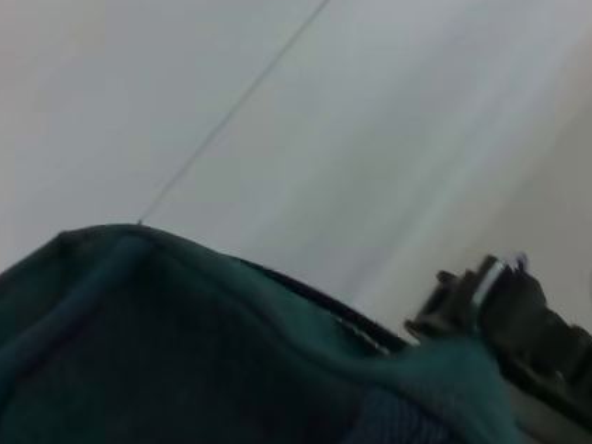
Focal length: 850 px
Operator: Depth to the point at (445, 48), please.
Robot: Around 999 mm.
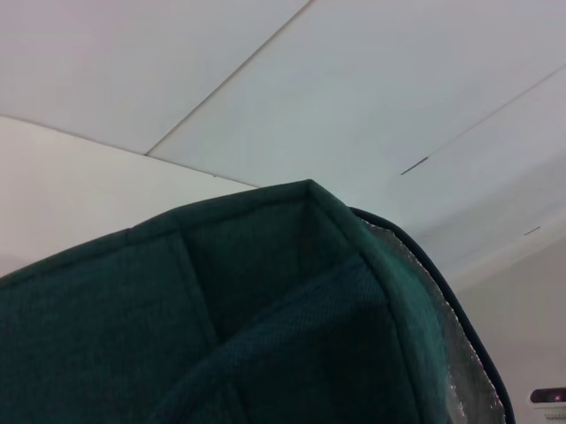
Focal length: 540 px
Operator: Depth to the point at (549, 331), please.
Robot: Around 1636 mm.
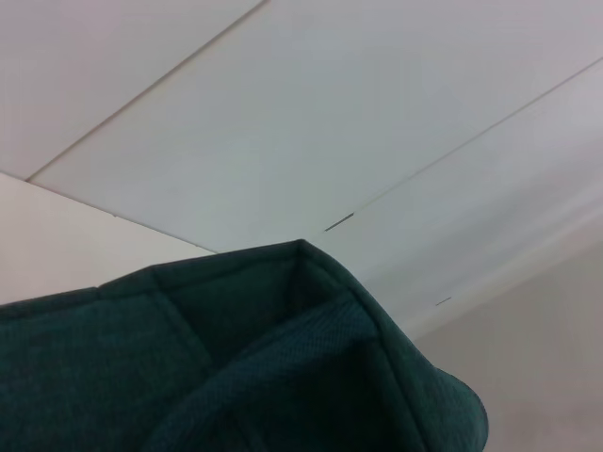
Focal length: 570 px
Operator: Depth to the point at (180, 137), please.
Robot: Around 451 mm.
